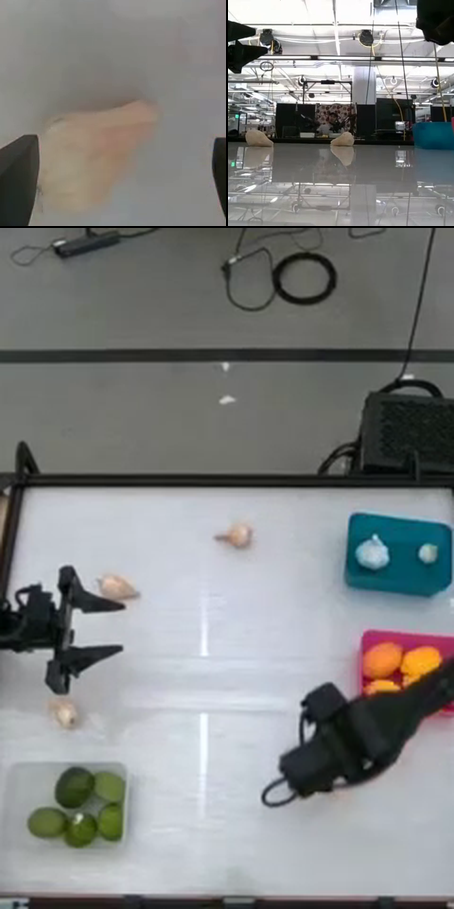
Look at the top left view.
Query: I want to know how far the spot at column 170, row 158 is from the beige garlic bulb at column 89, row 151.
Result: 2.3 inches
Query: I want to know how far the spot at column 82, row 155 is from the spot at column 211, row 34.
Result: 3.4 inches
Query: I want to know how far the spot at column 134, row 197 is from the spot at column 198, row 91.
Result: 2.7 inches
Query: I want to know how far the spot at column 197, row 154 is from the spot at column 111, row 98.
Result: 2.2 inches
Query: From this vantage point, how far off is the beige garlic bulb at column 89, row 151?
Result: 6.0 inches
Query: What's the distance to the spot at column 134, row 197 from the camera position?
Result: 7.9 inches
